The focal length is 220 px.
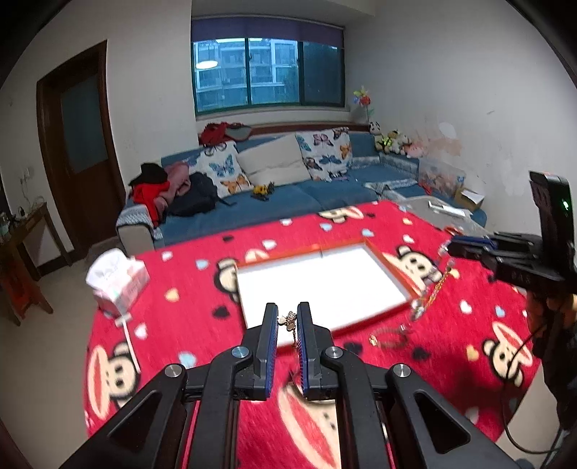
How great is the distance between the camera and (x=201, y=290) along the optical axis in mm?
413

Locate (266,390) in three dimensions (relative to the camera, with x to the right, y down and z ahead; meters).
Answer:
(-0.007, 0.045, 0.061)

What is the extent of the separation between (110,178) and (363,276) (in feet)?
7.518

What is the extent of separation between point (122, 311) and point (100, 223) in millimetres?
2167

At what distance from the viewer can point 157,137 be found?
1.518 metres

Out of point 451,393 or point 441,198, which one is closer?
point 451,393

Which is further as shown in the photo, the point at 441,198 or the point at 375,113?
the point at 375,113

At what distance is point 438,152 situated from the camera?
1660 millimetres

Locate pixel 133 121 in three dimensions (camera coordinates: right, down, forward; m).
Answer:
(-1.341, -1.124, 1.321)

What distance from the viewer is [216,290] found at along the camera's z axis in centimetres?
41.2

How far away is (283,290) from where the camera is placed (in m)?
0.408

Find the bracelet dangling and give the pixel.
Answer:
(432, 292)

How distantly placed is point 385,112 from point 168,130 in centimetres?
234.3

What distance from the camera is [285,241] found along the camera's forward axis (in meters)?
0.538

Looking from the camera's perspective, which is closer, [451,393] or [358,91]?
[451,393]

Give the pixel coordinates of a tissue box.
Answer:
(117, 280)

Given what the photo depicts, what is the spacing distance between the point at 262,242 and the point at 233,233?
0.096 metres

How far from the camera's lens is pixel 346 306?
0.375m

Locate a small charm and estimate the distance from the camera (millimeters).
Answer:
(289, 320), 128 millimeters

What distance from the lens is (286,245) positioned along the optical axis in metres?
0.525

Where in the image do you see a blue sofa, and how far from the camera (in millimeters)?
(288, 195), 1603 millimeters
